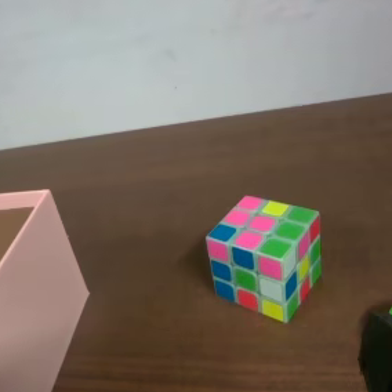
<question>Answer this for the image: the spot at (218,164) closer to the camera than the spot at (49,332)? Reply YES or NO.</question>
<answer>NO</answer>
<question>Answer this for the image: the spot at (177,311) closer to the camera than the spot at (347,362)? Reply YES or NO.</question>
<answer>NO</answer>
<question>Answer this for the image: the spot at (101,72) closer to the camera than the spot at (345,354)? Reply YES or NO.</question>
<answer>NO</answer>
<question>Depth estimate for the colourful cube at (267,258), please. Roughly is fine.</question>
<answer>Around 0.29m.</answer>
